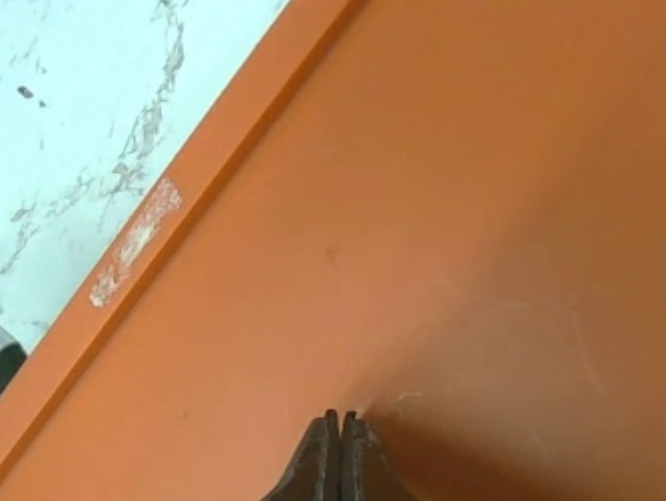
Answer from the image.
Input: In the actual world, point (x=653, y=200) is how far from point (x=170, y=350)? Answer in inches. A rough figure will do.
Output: 4
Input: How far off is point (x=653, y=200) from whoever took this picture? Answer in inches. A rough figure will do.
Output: 5
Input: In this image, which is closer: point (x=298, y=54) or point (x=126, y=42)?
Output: point (x=298, y=54)
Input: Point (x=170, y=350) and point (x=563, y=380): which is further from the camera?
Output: point (x=170, y=350)
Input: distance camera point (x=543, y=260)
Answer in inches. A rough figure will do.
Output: 5
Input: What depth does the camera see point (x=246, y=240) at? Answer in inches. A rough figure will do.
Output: 7
